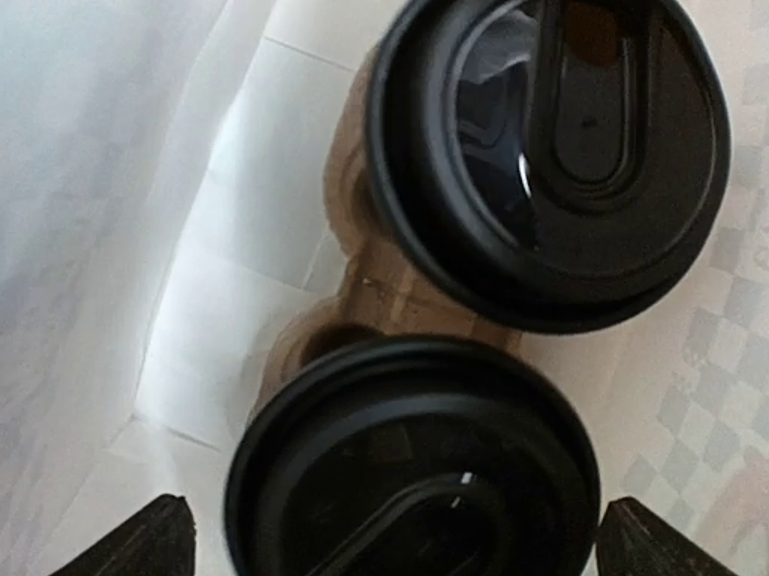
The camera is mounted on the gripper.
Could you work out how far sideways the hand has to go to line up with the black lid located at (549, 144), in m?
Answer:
0.03 m to the right
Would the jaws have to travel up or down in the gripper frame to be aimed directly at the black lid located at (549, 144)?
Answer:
up
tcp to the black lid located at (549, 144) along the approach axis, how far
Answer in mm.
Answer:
35 mm
